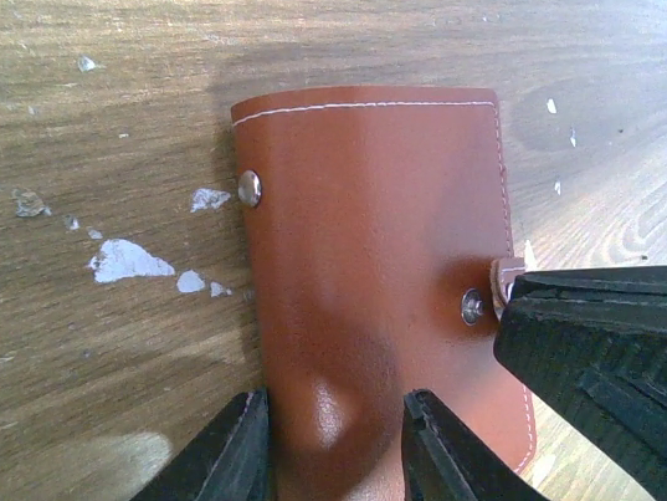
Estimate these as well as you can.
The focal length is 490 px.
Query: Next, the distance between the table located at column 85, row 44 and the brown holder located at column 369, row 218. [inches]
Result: 2.2 inches
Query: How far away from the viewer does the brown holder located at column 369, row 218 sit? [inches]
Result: 3.7 inches
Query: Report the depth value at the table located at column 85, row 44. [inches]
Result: 3.1 inches
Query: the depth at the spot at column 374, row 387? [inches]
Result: 3.7 inches
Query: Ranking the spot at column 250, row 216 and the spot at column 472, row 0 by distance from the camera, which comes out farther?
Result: The spot at column 472, row 0
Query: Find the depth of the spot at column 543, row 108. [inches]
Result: 7.3 inches
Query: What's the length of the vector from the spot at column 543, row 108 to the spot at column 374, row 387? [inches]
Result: 5.6 inches
